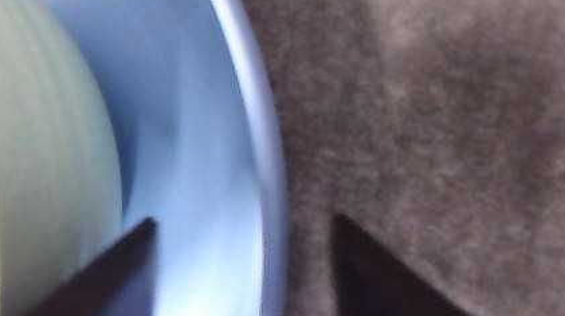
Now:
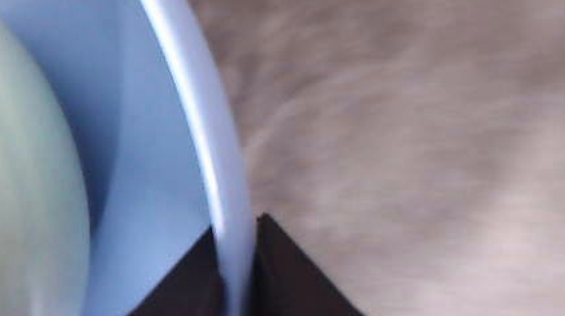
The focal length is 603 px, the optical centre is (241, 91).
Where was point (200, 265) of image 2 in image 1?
on the gripper
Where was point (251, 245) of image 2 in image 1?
on the gripper
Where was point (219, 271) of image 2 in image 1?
on the gripper
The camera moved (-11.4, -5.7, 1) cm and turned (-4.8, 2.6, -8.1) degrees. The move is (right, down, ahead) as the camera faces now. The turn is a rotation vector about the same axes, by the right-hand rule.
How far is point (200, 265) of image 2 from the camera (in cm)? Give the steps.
Match in image 1: it moves with the camera, so can't triangulate
Depth ~ 9.9 cm
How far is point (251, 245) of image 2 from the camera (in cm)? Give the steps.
Match in image 1: it moves with the camera, so can't triangulate
Depth ~ 10.5 cm
